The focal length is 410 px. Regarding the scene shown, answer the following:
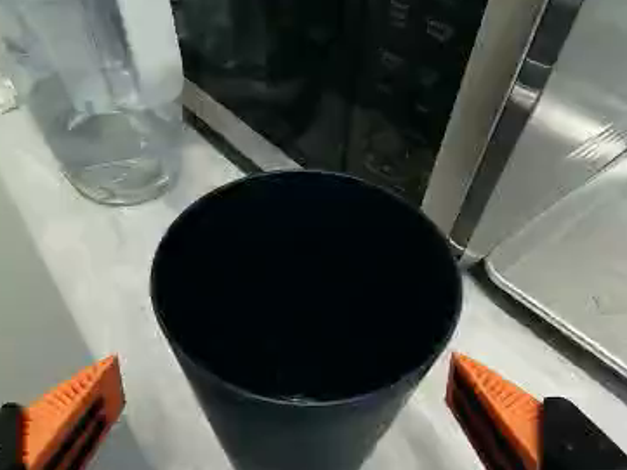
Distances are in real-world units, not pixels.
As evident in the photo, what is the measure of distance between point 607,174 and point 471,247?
23.0cm

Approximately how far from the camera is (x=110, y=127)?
318 millimetres

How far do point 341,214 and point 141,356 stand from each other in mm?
196

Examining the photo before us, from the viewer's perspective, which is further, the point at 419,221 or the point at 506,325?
the point at 506,325

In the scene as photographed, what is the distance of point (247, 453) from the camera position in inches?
5.03

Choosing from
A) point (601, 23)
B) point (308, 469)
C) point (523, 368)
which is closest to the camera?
point (308, 469)

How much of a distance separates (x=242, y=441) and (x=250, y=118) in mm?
285

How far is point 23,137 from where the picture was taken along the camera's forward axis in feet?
1.463

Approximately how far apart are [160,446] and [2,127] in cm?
42.7

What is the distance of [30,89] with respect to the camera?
297 mm

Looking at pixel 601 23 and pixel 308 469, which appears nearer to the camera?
pixel 308 469

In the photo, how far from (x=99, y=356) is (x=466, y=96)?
269 mm

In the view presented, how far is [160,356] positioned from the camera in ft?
0.909

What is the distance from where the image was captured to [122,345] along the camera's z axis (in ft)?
0.911

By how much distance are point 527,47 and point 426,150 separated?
2.53 inches

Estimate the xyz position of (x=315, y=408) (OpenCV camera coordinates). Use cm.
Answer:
(0.0, 4.0, 9.2)

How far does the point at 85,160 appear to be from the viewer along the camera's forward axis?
0.338 m

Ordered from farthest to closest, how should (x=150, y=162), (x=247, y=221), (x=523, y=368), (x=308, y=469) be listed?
(x=150, y=162) → (x=523, y=368) → (x=247, y=221) → (x=308, y=469)

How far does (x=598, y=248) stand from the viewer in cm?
36.6

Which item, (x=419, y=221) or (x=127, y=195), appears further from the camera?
(x=127, y=195)

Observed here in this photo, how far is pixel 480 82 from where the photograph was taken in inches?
7.37

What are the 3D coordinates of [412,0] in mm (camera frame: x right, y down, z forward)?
(43, -102, 197)

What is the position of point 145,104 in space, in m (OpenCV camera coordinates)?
(-0.105, -0.080, 0.258)
